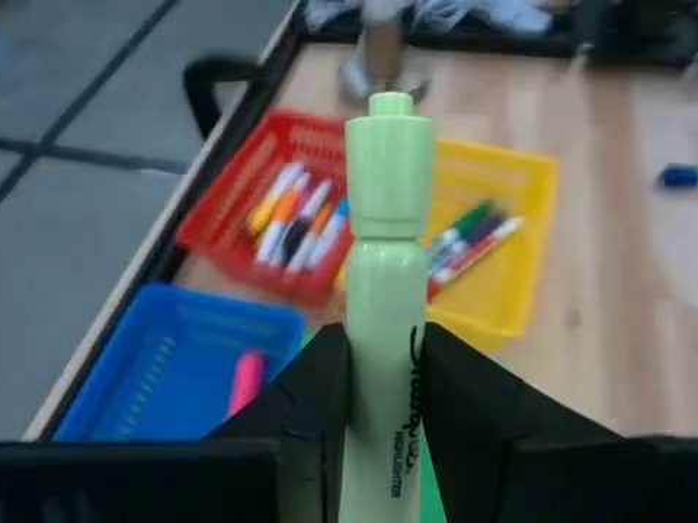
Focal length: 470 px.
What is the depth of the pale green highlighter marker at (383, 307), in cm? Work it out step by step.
Physical size ≈ 1.6 cm
Opposite edges: (347, 307), (425, 308)
Size in pixels = √((425 − 347)² + (308 − 307)²) = 78 px
Depth = focal length × physical size ÷ size in pixels = 470 × 1.6 ÷ 78 = 9.6 cm
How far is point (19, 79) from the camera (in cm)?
218.7
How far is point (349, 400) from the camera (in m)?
0.10
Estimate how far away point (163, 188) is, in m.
1.64
